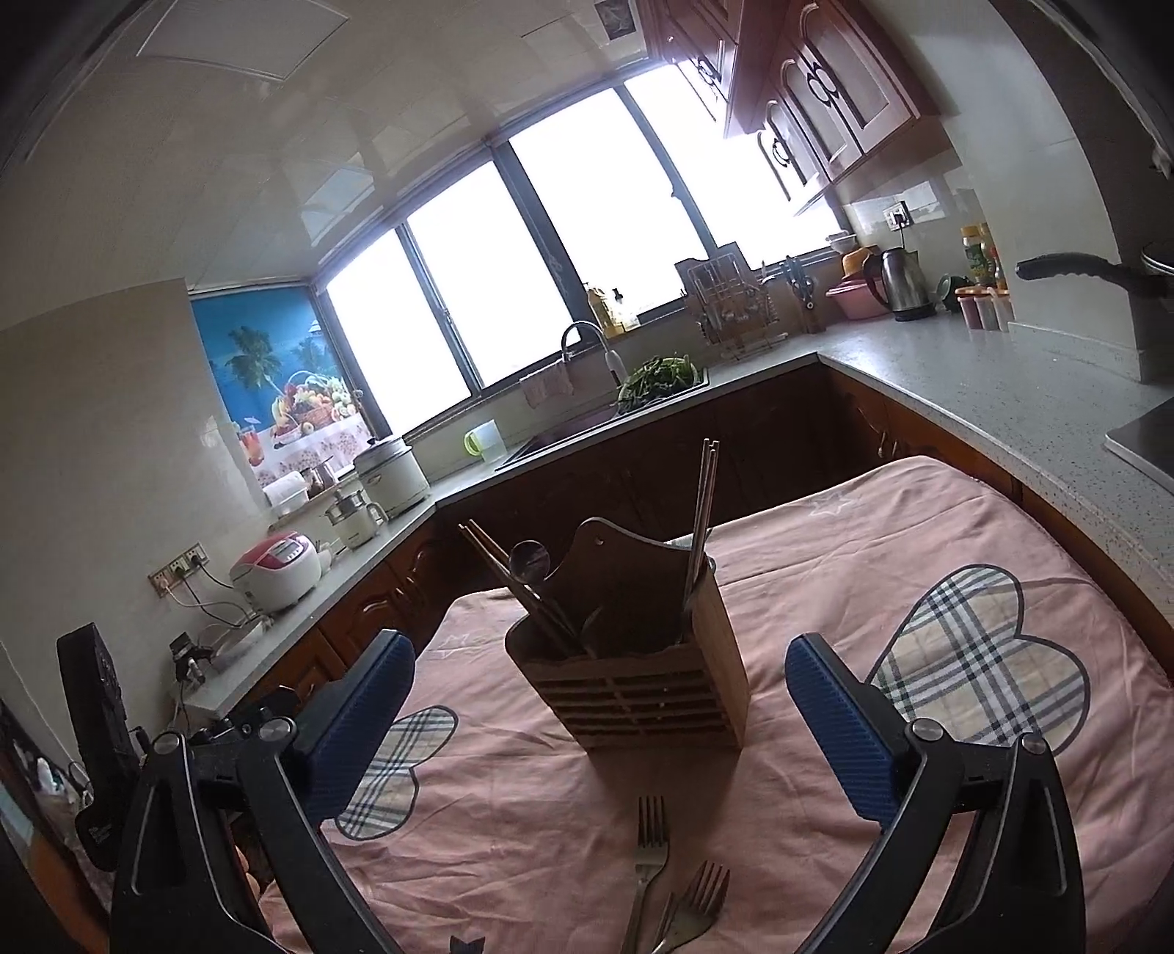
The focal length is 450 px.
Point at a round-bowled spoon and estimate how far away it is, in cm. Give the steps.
Position in the image: (529, 561)
Edge pixels: (512, 548), (547, 575)
Apparent span = √((547 - 512)² + (575 - 548)²) = 44 px
True span ≈ 3.6 cm
Depth = focal length · true span / apparent span = 450 · 3.6 / 44 = 36.8 cm
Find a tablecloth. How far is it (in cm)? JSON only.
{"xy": [843, 557], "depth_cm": 42.3}
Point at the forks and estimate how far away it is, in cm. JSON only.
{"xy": [660, 865], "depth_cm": 22.3}
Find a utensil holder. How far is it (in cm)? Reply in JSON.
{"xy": [638, 674], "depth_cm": 28.2}
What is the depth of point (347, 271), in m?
2.076
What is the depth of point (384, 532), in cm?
154.6
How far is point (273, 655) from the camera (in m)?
0.864
